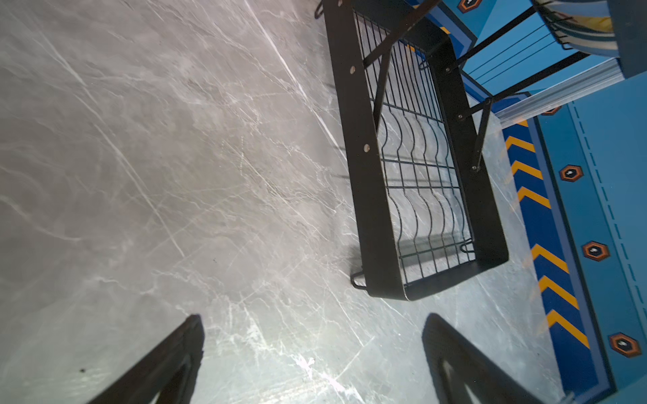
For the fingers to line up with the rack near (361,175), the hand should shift 5.5 cm to the right.
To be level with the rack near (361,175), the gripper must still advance 18.1 cm.
